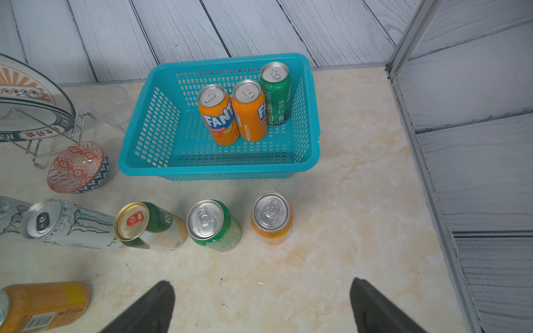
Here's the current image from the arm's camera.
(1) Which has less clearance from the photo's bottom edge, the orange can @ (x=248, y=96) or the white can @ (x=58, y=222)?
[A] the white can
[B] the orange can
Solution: [A]
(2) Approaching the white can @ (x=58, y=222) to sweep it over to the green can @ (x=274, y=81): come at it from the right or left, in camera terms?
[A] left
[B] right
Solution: [A]
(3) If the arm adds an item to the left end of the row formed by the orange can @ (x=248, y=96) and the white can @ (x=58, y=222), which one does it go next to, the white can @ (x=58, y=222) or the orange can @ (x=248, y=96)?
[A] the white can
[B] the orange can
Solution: [A]
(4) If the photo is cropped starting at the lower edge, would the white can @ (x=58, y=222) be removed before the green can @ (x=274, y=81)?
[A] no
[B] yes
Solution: [B]
